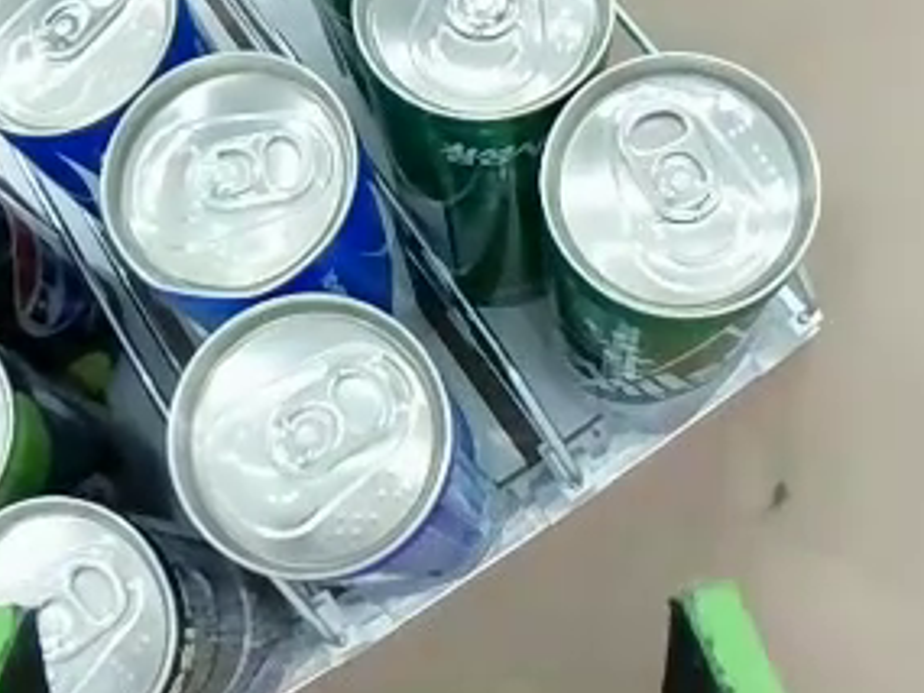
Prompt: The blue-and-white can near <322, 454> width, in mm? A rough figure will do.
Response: 55

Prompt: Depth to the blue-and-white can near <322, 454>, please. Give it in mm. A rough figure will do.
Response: 205

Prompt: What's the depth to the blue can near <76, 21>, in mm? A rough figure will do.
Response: 242

